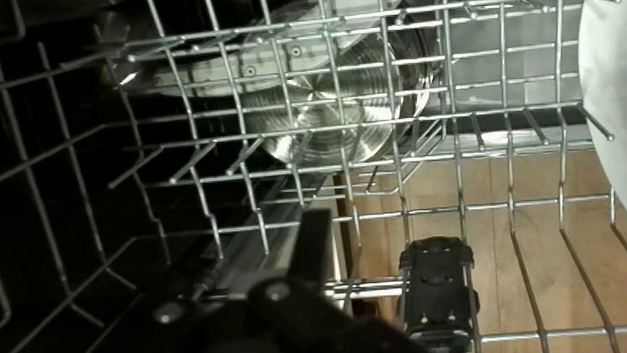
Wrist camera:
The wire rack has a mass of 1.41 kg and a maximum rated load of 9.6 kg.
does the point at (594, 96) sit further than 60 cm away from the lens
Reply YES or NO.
NO

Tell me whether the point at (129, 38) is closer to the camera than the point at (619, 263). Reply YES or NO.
YES

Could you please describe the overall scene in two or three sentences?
The camera looks down through a grey wire rack with upright tines, which resembles the rack of a dishwasher. A shiny metal item with concentric rings lies beneath the wires, and part of a pale, curved object appears at the right edge. The left side is very dark, while a light brown wooden floor is visible at the lower right.

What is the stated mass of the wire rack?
The stated mass of the wire rack is 1.41 kg.

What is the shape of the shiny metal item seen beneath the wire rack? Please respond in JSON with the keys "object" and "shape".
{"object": "shiny metal item", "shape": "round"}

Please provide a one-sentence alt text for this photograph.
A view down through a metal wire rack, resembling a dishwasher rack, with a shiny metal item and a wooden floor visible below.

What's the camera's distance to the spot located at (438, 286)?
44.3 cm

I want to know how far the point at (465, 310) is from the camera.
41.1 cm

